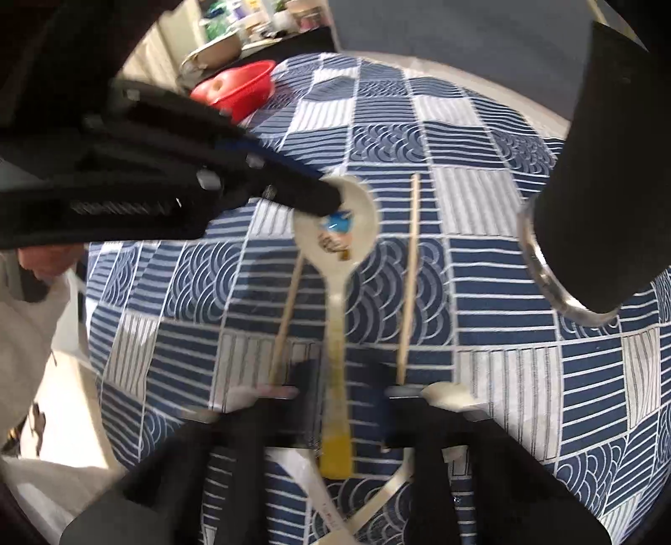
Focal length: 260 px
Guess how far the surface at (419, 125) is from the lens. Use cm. Approximately 22.1 cm
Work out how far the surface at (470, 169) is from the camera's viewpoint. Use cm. Approximately 18.3 cm
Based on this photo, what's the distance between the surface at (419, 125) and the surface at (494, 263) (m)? Approximately 0.167 m
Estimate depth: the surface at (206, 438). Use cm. Approximately 6.4 cm
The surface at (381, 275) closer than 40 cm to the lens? Yes
